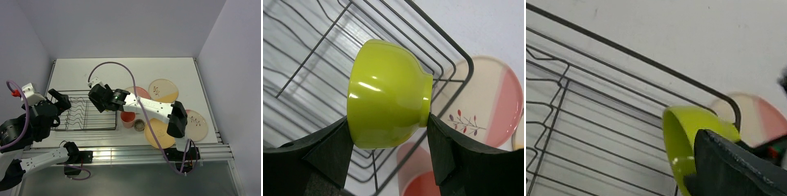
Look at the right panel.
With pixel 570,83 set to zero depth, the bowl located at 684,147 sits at -158 millimetres.
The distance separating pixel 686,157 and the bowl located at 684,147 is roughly 11 millimetres.
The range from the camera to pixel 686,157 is 368 millimetres.
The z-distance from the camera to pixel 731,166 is 113 millimetres.
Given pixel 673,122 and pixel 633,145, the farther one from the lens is pixel 633,145.
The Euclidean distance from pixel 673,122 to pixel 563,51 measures 235 millimetres.
